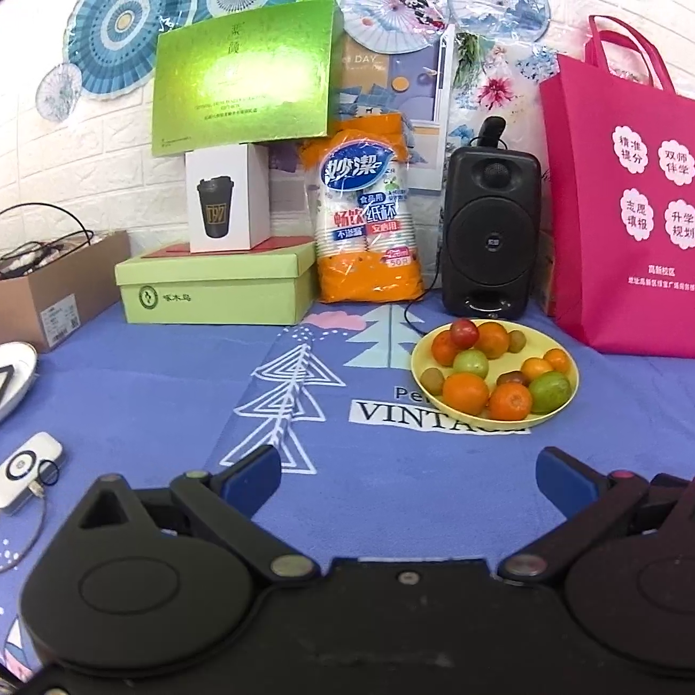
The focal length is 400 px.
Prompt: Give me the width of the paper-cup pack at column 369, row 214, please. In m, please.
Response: Probably around 0.13 m.

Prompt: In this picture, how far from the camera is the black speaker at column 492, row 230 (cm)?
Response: The black speaker at column 492, row 230 sits about 49 cm away.

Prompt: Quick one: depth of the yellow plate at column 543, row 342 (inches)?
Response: 19 in, roughly.

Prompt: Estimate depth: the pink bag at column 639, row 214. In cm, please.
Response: It's 45 cm away.

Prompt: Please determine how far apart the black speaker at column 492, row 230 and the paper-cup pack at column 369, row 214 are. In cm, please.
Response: About 17 cm.

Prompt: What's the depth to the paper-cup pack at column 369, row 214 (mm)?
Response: It's 525 mm away.

